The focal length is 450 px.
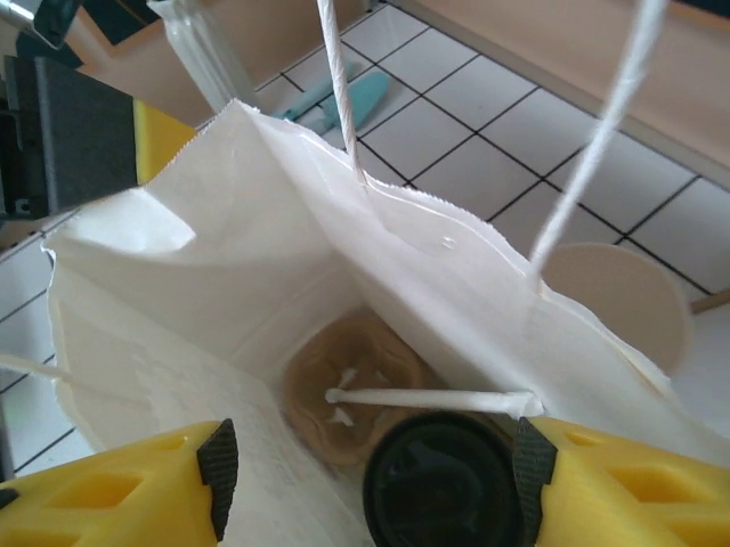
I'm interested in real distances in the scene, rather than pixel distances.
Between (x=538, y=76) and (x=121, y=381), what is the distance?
0.55m

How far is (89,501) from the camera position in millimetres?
70

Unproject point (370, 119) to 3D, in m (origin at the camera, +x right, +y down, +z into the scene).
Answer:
(0.007, -0.201, 0.568)

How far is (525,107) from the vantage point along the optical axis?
51.8 cm

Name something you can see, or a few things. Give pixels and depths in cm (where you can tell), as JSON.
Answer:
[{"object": "bag", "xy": [285, 228], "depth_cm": 25.6}, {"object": "takeout coffee", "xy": [445, 488], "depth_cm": 23.5}, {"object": "wrapped white straw", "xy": [434, 399]}]

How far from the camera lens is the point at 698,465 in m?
0.07

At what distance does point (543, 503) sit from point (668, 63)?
49.5 centimetres

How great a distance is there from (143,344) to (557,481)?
190mm

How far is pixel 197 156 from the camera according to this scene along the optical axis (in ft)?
0.64

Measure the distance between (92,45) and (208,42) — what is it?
19.5 cm

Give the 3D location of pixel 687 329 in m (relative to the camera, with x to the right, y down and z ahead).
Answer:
(0.158, 0.025, 0.218)

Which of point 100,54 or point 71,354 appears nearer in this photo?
point 71,354

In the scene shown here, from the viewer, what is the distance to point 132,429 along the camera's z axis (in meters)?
0.17

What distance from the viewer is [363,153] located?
1.782 ft

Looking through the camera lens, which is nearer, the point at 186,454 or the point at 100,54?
the point at 186,454

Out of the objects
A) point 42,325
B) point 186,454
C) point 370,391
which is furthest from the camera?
point 42,325

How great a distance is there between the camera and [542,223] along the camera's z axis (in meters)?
0.44

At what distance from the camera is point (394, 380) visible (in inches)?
14.75
